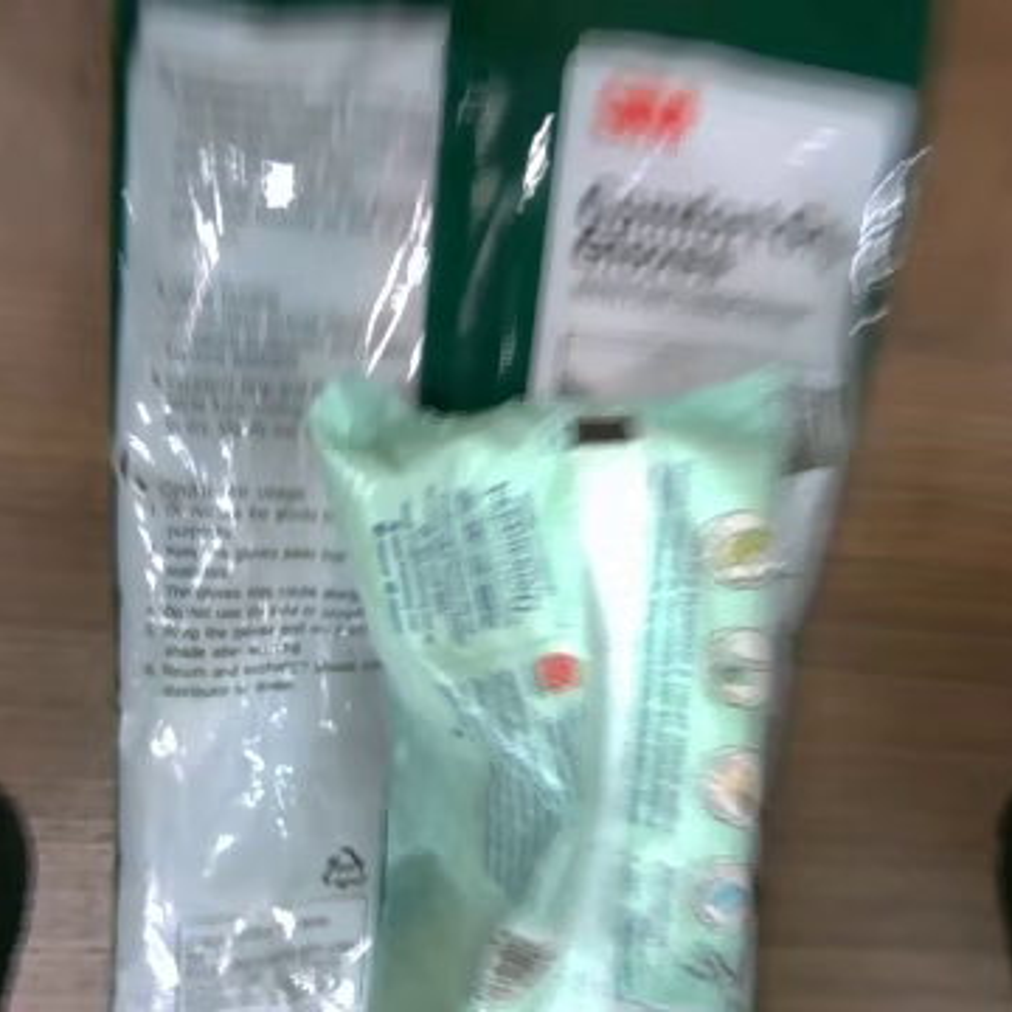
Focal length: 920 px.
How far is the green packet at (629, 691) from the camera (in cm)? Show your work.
Actual size: about 6.1 cm
Endpoints: (389, 691), (768, 691)
Size in pixels = 768 - 389 = 379 px
Depth = focal length * actual size / size in pixels = 920 * 6.1 / 379 = 14.8 cm
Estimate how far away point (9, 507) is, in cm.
17.4
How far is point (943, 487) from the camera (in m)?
0.189
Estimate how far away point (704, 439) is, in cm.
14.3
